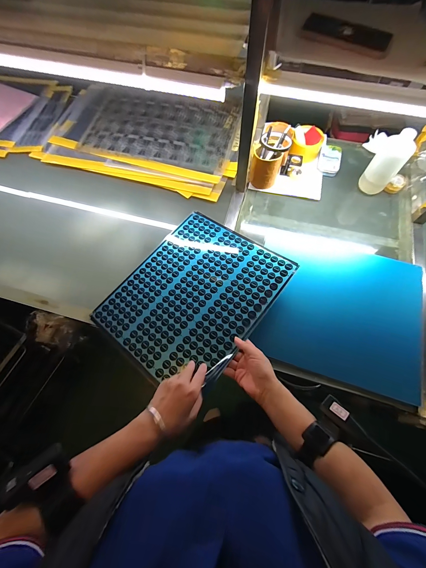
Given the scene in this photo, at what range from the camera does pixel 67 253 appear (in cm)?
77.8

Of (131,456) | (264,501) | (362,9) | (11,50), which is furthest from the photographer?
(11,50)

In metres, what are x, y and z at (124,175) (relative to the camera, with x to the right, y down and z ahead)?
(-0.278, -0.342, 0.771)

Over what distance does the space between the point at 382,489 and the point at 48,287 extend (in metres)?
0.883

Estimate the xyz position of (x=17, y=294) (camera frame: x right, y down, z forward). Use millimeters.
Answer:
(-514, 26, 643)

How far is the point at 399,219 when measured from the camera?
72.4 cm

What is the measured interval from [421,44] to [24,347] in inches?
53.75

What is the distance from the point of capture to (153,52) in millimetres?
487

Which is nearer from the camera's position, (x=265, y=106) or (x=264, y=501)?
(x=264, y=501)

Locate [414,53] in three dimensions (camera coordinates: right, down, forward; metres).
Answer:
(0.367, -0.421, 0.446)

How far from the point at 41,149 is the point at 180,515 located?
1.081 meters

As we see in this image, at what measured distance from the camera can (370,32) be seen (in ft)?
1.535

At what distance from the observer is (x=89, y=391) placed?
48.13 inches

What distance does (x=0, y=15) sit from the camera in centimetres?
66.6

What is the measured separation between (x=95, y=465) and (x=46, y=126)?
110.2 centimetres

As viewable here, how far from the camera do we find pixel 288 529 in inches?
7.48

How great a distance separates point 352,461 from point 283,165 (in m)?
0.757

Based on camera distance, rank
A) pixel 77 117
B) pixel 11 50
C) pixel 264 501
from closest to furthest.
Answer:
1. pixel 264 501
2. pixel 11 50
3. pixel 77 117

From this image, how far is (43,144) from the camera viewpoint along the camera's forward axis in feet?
2.806

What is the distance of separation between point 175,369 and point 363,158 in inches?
34.66

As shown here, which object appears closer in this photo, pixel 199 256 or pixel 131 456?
pixel 131 456

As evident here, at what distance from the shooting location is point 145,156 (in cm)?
80.9

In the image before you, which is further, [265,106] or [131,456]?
[265,106]
